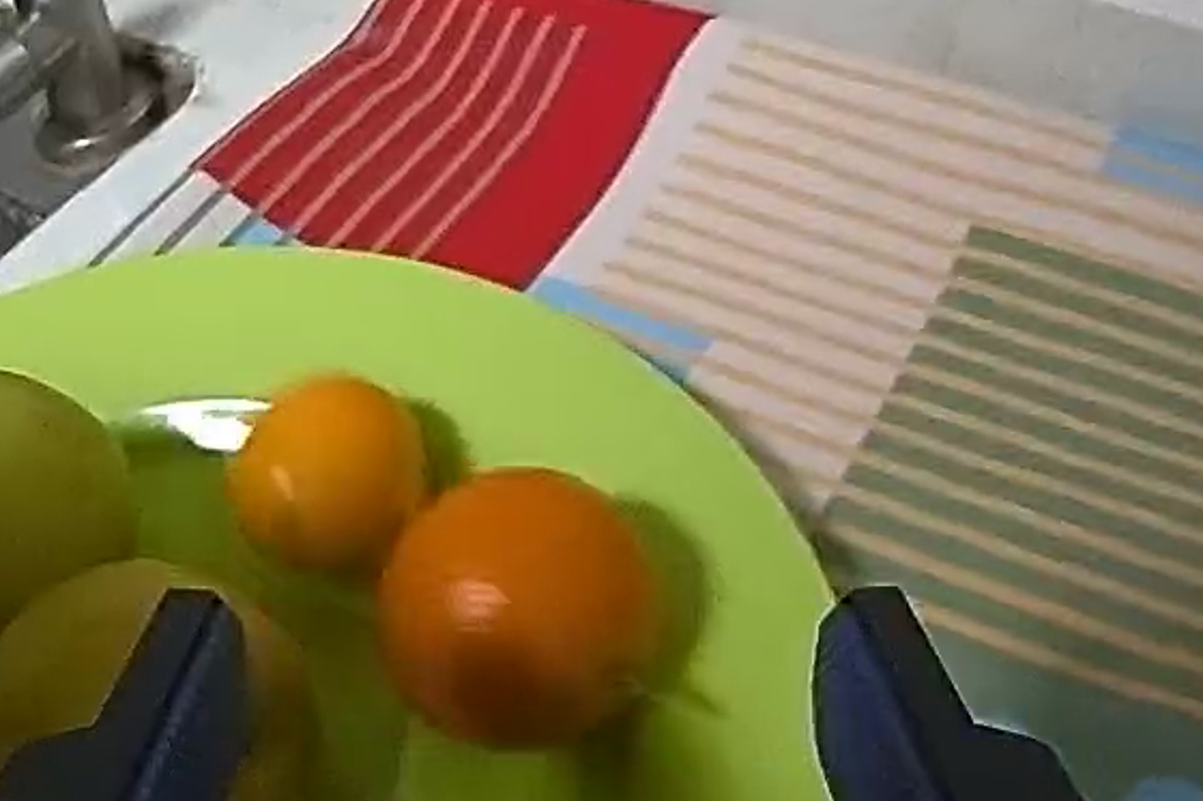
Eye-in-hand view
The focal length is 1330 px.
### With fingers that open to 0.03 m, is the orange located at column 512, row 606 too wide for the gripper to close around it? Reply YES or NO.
YES

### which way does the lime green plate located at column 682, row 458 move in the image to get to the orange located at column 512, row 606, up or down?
Down

